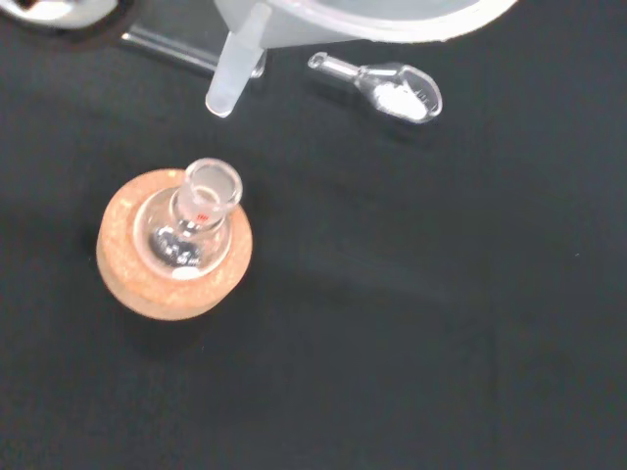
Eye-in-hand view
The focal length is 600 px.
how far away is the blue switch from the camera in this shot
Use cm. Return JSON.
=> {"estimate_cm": null}
Kindly provide the distance between the small round-bottom flask @ column 196, row 220 and the point at column 60, row 204. Use cm. Return JSON.
=> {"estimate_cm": 9.1}
how far the point at column 415, row 110 from the point at column 52, row 119
Use cm. Return JSON.
=> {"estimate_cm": 25.3}
